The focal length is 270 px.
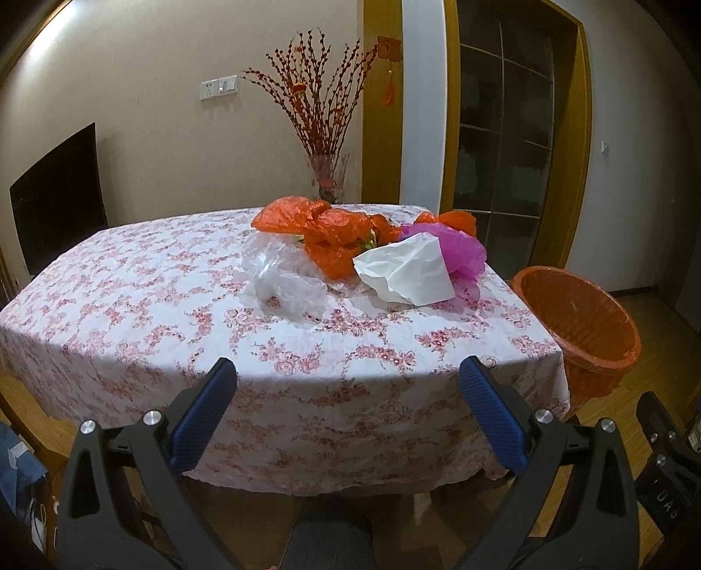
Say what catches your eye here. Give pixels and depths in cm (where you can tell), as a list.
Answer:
- orange-lined mesh waste basket (578, 319)
- orange crumpled plastic bags (332, 239): 33.3 cm
- magenta thin plastic bag (460, 250): 29.2 cm
- floral-cloth table (131, 307): 29.8 cm
- clear crinkled plastic bag (280, 280)
- white crumpled paper sheet (407, 270): 31.4 cm

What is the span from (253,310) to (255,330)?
39 mm

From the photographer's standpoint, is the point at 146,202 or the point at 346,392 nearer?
the point at 346,392

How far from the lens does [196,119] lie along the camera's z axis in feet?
2.80

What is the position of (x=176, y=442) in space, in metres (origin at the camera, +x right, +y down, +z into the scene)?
(-0.051, 0.046, 0.058)

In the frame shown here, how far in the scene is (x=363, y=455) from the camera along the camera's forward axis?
304mm

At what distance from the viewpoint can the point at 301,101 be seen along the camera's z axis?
0.60m

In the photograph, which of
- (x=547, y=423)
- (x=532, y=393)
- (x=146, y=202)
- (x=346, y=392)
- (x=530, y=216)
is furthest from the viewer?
(x=530, y=216)

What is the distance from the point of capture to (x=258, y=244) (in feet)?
1.13

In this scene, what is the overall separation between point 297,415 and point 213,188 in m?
1.11

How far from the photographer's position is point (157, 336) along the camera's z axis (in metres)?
0.26

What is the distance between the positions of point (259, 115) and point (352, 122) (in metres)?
0.38

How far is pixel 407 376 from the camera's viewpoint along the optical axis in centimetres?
23.2

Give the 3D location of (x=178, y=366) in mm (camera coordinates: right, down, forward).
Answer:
(-169, 79, 222)

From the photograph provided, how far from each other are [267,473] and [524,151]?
1.93 metres

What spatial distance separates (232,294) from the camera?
13.22 inches

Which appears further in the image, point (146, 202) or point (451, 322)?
point (146, 202)

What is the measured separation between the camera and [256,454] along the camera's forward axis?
299mm
